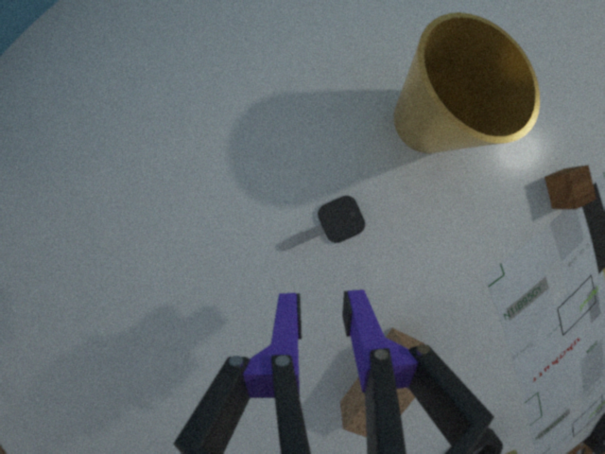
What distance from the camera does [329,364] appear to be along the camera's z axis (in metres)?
0.207

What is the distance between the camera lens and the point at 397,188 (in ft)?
0.651

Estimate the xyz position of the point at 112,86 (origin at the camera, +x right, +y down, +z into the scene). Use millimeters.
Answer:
(-161, -119, 204)

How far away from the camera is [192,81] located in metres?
0.201

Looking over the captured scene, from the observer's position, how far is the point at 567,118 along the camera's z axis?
7.33 inches

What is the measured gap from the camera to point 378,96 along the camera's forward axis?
195mm

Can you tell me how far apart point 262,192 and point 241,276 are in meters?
0.060

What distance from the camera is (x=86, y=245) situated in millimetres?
212

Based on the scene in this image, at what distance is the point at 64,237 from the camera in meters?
0.213

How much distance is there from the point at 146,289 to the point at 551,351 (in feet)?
1.180

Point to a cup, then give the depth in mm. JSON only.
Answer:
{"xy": [467, 86], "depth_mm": 158}

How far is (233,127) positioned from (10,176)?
264 millimetres

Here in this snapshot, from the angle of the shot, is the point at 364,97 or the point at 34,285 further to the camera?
the point at 34,285

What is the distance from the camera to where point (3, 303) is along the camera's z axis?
0.735ft

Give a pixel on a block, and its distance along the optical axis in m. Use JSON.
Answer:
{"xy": [570, 187], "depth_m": 0.163}

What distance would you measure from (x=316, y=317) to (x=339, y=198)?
8.4 cm

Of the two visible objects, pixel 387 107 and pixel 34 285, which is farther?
pixel 34 285

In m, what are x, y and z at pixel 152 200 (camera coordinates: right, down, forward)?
(-0.112, -0.019, 0.207)

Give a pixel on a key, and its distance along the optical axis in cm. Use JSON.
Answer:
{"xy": [332, 223], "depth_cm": 19.8}
